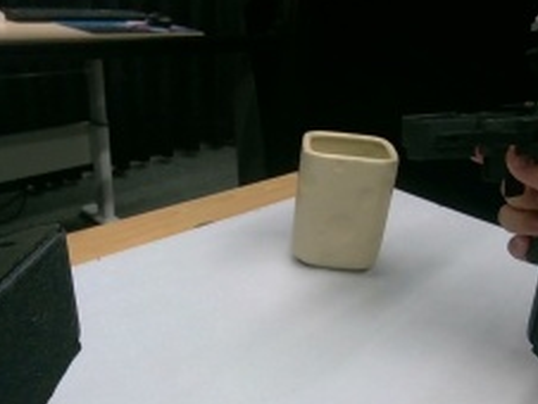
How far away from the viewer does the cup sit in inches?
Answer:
16.7
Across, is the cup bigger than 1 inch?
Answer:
Yes
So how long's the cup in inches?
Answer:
5.0
